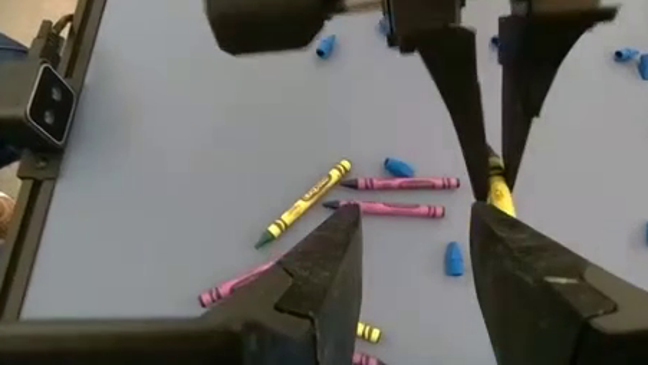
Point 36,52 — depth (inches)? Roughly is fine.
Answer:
Approx. 13 in.
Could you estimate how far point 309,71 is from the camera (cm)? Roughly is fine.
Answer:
Approx. 39 cm.
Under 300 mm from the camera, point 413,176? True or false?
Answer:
False.
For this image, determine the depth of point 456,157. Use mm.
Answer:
Approx. 371 mm.
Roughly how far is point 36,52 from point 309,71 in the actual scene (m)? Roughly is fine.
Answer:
Approx. 0.19 m.
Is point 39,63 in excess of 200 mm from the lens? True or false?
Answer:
True.
